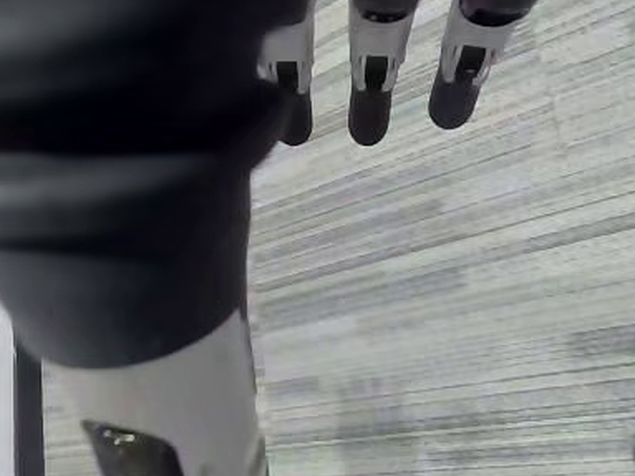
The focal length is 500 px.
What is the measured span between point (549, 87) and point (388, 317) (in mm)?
363

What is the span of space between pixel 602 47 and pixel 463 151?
0.201 m

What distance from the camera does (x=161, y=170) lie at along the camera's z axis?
0.046 m

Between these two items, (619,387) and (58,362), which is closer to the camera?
(58,362)

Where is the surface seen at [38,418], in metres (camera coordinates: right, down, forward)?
(-0.575, 0.372, 0.992)

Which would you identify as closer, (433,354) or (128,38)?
(128,38)

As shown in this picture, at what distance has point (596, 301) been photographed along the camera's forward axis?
580mm

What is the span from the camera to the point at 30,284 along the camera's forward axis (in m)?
0.050

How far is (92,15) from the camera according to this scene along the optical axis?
0.039m

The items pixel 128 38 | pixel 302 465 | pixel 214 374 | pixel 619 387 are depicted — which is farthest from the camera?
pixel 302 465

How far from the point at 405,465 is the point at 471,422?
0.345 ft

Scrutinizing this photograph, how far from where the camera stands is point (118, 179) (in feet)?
0.148

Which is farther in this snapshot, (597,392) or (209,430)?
(597,392)

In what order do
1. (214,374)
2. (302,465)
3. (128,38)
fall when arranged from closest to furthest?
(128,38)
(214,374)
(302,465)

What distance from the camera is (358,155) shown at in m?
0.770

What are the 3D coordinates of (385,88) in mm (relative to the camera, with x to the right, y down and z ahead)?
(22, -48, 166)

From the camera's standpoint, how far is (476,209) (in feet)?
2.179

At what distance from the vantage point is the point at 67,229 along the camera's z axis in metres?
0.046

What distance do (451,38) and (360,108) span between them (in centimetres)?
4.3

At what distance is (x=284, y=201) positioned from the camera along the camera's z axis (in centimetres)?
82.4

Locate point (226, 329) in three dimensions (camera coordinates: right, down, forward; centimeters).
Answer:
(-1.2, 1.2, 6.3)

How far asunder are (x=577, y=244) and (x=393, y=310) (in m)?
0.240
